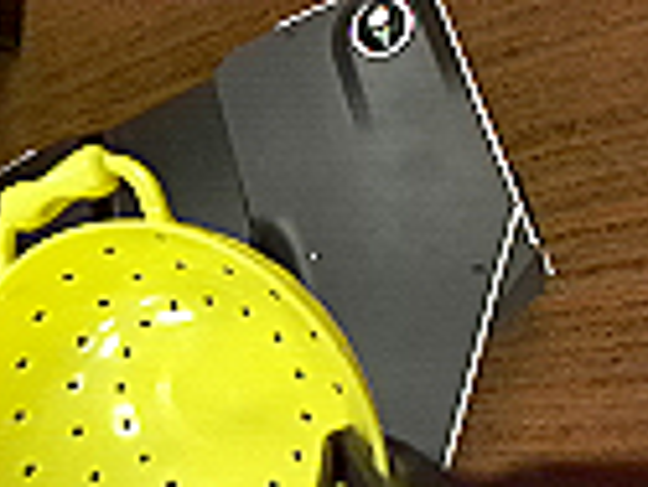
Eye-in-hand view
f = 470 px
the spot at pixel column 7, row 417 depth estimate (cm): 13.2
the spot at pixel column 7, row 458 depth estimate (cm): 13.0
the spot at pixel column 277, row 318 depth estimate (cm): 14.5
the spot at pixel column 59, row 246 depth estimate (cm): 12.2
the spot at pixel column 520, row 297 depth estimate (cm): 41.7
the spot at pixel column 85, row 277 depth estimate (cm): 14.0
